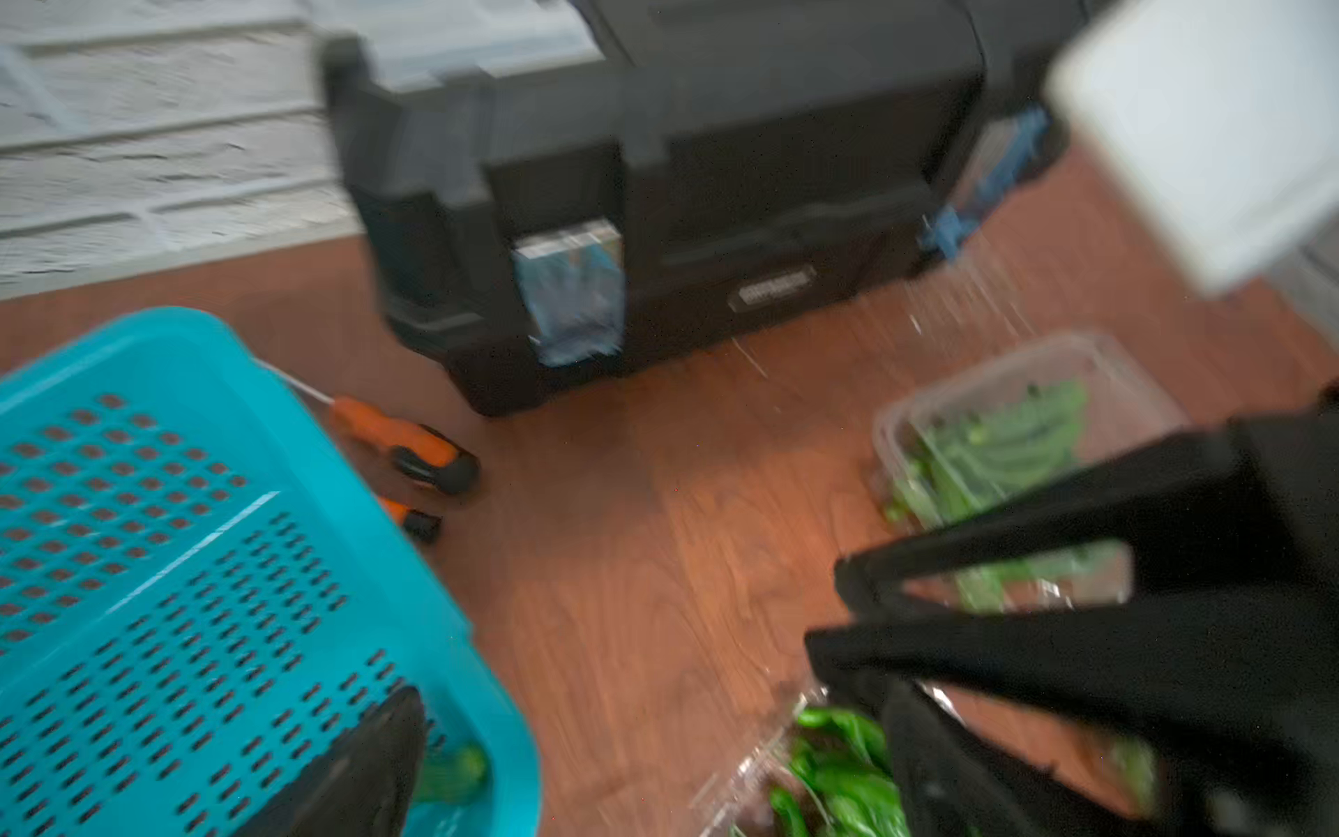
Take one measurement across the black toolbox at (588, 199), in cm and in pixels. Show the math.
Real span ~ 28.9 cm
Edges: (368, 235), (977, 137)
Span in the image = sqrt((977 - 368)**2 + (235 - 137)**2) = 617 px
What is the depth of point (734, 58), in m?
0.19
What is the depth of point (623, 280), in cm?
22.0
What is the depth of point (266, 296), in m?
0.34
